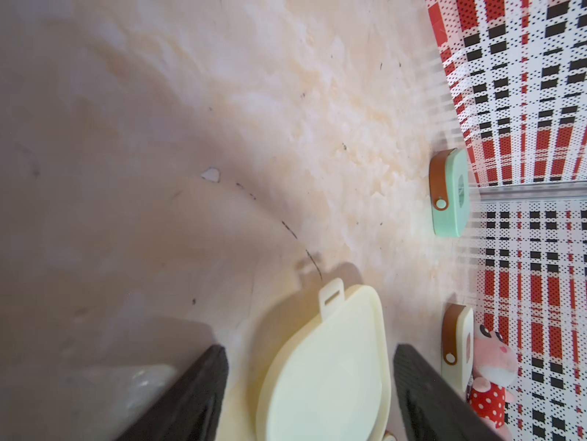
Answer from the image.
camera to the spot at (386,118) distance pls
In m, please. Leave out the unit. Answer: 0.213
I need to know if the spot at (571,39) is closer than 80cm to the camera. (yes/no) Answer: Yes
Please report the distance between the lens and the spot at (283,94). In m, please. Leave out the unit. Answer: 0.123
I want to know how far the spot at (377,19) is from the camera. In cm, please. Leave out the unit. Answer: 19.9
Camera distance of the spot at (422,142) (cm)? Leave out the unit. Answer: 28.5
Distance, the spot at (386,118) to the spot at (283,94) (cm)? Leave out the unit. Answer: 12.9
